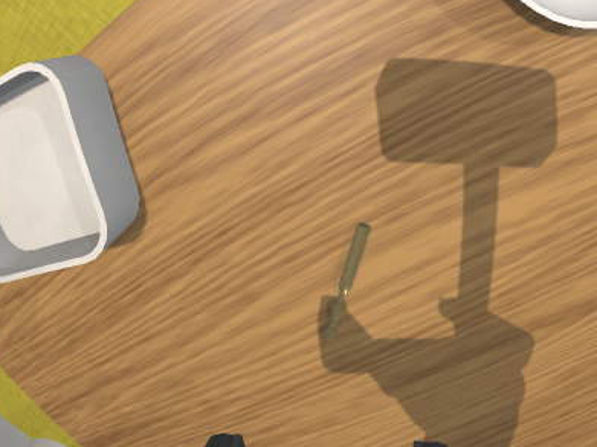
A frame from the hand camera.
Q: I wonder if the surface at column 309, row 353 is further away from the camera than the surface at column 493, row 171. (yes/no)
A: Yes.
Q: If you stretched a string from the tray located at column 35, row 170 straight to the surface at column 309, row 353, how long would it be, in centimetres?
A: 20.0
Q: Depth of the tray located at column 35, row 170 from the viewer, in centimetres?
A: 23.0
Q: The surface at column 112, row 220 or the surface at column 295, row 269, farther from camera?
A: surface at column 295, row 269
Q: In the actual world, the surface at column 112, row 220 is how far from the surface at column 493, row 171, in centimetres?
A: 18.8
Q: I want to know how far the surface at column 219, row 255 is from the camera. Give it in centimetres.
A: 24.0
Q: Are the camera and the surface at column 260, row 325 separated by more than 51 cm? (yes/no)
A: No.
